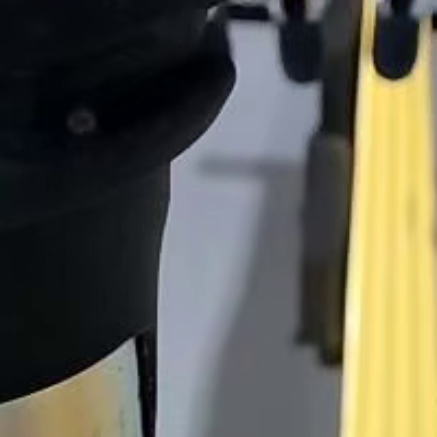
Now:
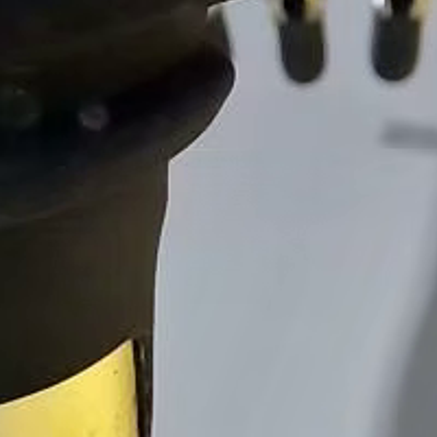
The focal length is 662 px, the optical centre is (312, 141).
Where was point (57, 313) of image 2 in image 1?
on the gripper
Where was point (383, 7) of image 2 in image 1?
on the gripper
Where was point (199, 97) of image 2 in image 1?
on the gripper
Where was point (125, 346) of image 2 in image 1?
on the gripper
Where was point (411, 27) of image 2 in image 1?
on the gripper
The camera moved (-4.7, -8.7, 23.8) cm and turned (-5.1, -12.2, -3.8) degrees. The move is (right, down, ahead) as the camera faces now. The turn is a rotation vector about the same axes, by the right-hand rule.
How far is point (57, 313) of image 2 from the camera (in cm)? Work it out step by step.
Same point in image 1: it moves with the camera, so can't triangulate
Estimated depth ≈ 7.0 cm
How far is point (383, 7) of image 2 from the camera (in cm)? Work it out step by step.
Same point in image 1: it moves with the camera, so can't triangulate
Estimated depth ≈ 17.5 cm
